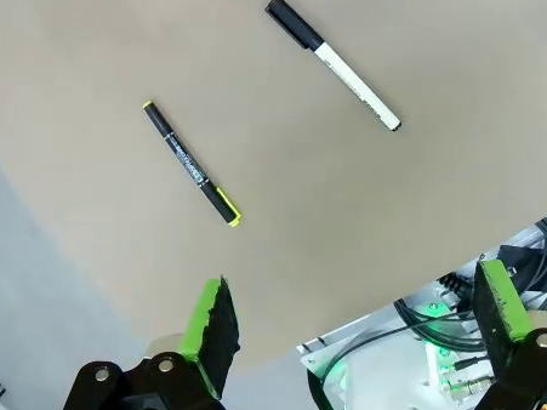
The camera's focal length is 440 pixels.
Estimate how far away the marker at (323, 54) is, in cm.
33.7
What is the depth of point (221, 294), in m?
0.130
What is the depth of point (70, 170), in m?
0.403
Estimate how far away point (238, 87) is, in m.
0.351
